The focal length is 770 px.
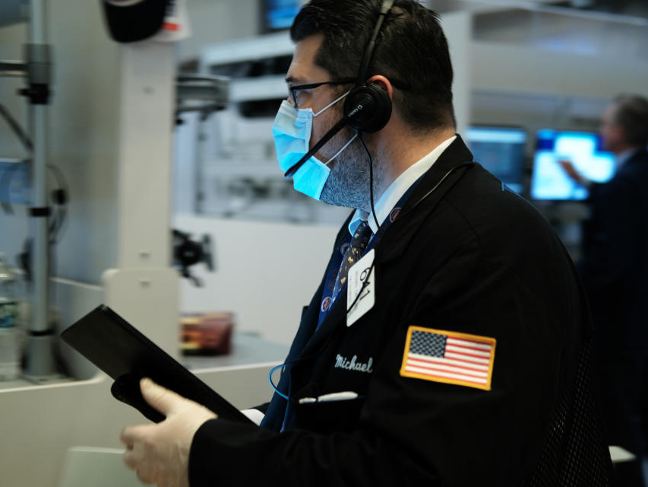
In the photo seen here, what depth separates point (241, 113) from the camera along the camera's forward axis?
500 cm

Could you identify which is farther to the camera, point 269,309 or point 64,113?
point 269,309

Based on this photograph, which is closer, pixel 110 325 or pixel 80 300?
pixel 110 325

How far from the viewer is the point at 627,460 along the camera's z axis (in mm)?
1900

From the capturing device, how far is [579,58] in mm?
4709

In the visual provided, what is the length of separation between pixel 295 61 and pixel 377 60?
0.17 m

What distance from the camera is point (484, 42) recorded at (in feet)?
13.6

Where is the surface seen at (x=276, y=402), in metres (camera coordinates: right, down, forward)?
(-0.08, 0.27, 1.29)

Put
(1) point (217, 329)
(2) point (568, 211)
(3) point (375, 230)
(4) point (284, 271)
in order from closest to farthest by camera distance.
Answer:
(3) point (375, 230), (1) point (217, 329), (4) point (284, 271), (2) point (568, 211)

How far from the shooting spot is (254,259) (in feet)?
14.3

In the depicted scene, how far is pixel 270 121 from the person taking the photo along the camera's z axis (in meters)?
4.84

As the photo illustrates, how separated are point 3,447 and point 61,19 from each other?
3.58 feet

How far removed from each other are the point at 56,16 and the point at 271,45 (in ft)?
8.65

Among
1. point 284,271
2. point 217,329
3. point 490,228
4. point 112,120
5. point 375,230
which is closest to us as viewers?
point 490,228

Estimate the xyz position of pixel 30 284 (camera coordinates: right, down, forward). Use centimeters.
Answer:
(-70, 10, 184)

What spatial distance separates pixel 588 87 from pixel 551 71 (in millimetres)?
404

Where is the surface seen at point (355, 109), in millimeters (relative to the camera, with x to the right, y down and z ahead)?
(47, -199, 1147)

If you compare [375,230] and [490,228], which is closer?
[490,228]

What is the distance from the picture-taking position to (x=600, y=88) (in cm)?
488

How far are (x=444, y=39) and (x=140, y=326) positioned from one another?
3.38 ft

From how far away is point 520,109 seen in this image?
4.72 m

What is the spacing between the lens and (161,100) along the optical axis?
1.84 m

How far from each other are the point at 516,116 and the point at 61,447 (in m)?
3.71
